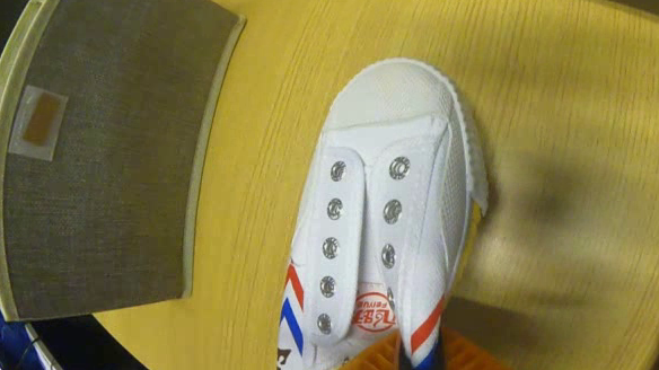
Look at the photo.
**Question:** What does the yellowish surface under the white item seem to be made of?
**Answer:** It seems to be made of wood, or something with a wood-grain finish.

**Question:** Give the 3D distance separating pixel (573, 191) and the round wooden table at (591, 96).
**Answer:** 6.4 cm

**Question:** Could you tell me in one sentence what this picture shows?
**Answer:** A white sneaker without laces, with red and blue stripes on its sides, is on a light wooden surface with orange gripper fingers at its heel end and a grey panel off to the left.

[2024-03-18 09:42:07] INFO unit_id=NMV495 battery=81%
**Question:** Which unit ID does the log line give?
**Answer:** The log line gives the unit ID NMV495.

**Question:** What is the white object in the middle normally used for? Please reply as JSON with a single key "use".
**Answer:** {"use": "wearing on the foot"}

